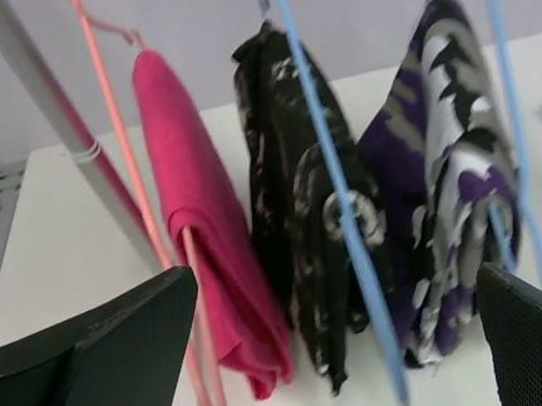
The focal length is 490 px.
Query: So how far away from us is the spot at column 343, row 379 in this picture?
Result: Roughly 41.7 centimeters
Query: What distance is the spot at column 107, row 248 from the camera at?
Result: Roughly 66.9 centimeters
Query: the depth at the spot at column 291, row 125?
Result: Roughly 35.8 centimeters
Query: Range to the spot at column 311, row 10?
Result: Roughly 68.7 centimeters
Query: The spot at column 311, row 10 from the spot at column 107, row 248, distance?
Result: Roughly 42.7 centimeters
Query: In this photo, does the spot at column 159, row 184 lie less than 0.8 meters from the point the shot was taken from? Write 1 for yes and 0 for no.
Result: 1
